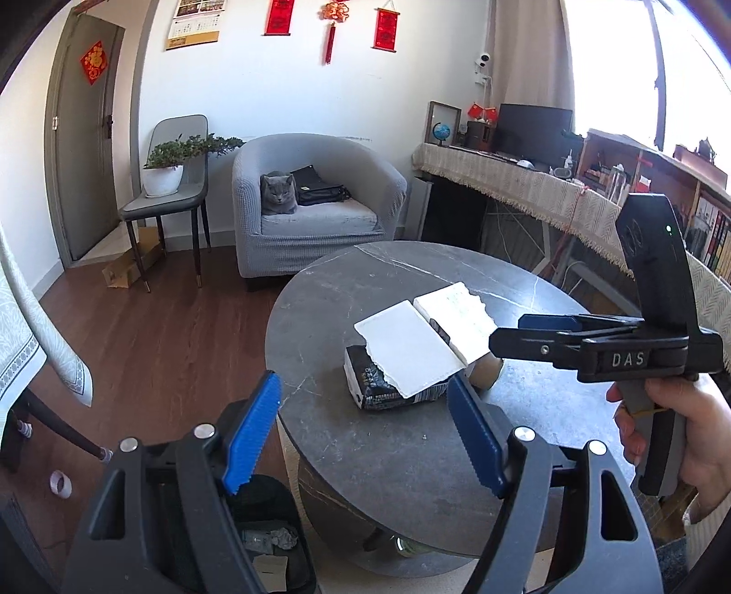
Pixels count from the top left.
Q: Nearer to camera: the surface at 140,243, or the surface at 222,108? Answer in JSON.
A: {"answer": "surface at 222,108"}
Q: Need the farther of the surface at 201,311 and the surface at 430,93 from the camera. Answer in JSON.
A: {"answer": "surface at 430,93"}
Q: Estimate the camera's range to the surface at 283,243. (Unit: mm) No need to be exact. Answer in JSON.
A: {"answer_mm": 1050}
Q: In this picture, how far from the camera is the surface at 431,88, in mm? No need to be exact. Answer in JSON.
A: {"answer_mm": 1365}
